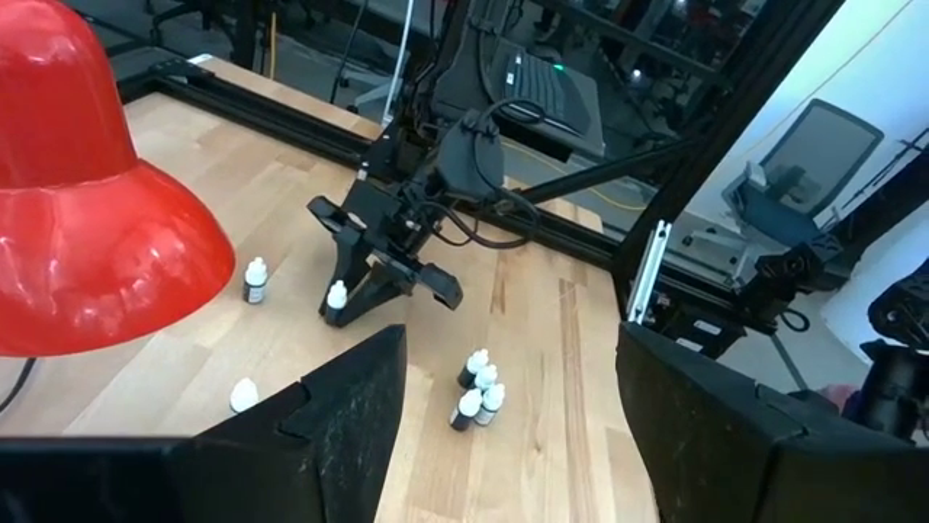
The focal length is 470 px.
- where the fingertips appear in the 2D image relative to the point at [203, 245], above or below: below
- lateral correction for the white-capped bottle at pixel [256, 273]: left
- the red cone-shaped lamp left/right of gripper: left
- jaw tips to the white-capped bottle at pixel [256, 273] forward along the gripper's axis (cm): 30
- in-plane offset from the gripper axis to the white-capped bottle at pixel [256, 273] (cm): left by 20 / down by 10
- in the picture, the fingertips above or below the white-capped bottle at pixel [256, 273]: below
